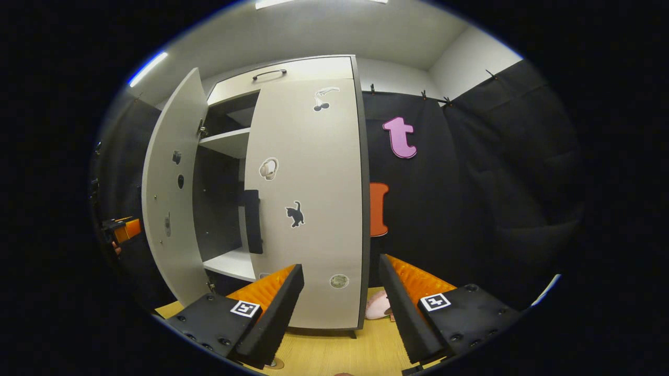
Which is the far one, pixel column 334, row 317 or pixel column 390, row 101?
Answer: pixel column 390, row 101
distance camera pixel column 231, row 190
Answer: ~0.62 m
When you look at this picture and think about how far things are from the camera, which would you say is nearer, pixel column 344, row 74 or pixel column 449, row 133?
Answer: pixel column 344, row 74
